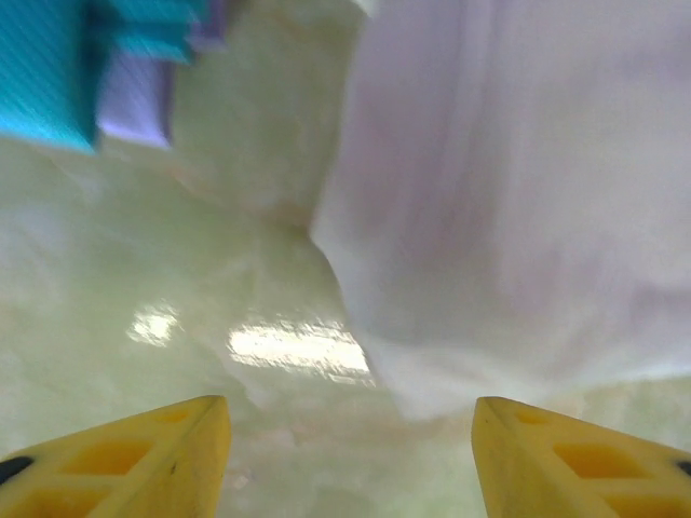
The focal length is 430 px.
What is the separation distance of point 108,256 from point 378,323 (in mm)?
84

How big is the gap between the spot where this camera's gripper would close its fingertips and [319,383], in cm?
5.1

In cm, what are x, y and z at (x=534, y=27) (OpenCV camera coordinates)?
(5.4, -6.6, 12.1)

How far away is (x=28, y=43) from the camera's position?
6.7cm

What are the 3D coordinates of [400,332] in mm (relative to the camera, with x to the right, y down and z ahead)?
(18, 25, 142)

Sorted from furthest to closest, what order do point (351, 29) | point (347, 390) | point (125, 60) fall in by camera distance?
1. point (347, 390)
2. point (351, 29)
3. point (125, 60)

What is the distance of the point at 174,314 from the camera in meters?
0.129

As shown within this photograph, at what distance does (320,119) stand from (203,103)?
32 millimetres

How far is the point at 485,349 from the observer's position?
146 mm

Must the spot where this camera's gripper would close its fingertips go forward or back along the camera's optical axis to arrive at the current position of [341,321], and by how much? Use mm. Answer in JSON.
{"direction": "forward", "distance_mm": 43}

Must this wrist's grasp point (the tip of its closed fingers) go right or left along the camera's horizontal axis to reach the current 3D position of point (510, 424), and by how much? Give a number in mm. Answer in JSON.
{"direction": "right", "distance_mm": 28}

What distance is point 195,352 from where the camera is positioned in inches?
5.26

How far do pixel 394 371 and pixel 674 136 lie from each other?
0.118 m

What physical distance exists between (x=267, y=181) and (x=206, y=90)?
2.9 cm

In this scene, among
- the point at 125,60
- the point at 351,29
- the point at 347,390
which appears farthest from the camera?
the point at 347,390

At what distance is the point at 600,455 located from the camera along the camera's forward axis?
2.76 inches

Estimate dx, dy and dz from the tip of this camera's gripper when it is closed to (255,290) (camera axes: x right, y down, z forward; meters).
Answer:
(-0.029, -0.020, 0.036)

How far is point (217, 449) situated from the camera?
0.285 feet

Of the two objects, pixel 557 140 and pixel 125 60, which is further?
pixel 557 140

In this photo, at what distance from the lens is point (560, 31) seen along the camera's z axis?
0.122m

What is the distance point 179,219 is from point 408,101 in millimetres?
74

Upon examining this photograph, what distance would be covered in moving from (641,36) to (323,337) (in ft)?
0.439

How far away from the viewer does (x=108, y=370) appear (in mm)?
131

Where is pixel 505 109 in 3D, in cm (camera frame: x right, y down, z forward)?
(4.8, -4.5, 12.6)

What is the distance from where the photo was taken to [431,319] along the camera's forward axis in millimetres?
142

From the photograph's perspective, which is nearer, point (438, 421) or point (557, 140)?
point (557, 140)

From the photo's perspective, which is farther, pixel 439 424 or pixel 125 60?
pixel 439 424
